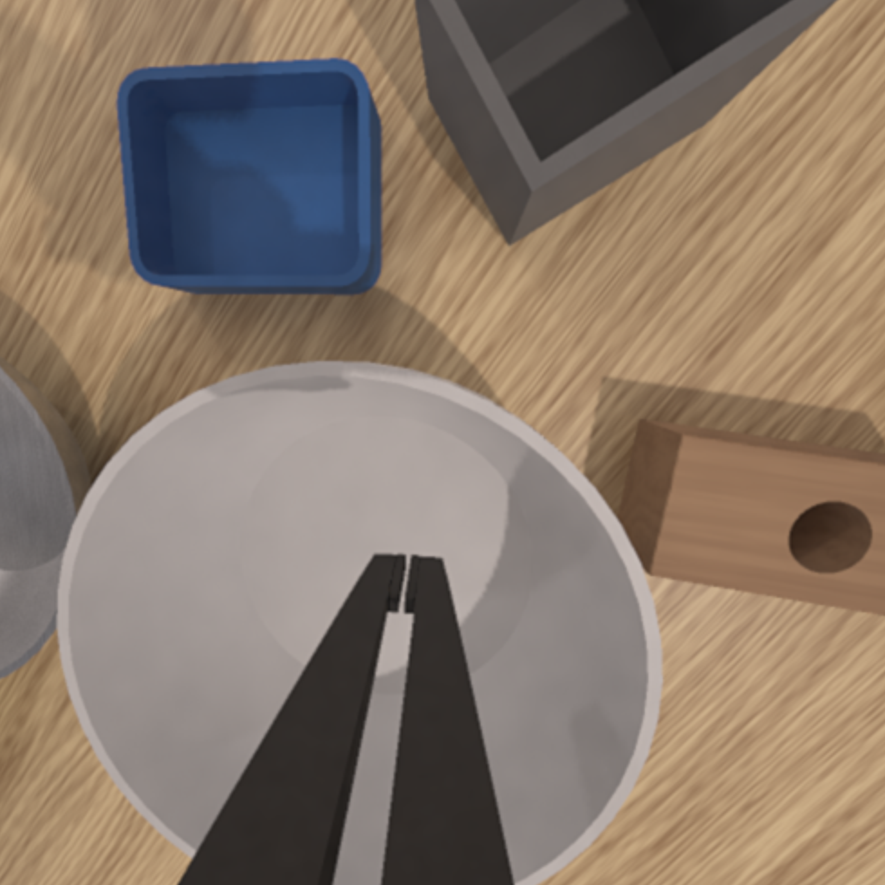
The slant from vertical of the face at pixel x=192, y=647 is 21 deg.
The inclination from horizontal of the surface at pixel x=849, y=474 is 0 deg.
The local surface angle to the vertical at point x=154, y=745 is 3 deg.
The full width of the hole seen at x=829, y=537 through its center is 2.8 centimetres.
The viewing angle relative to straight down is 12 deg.
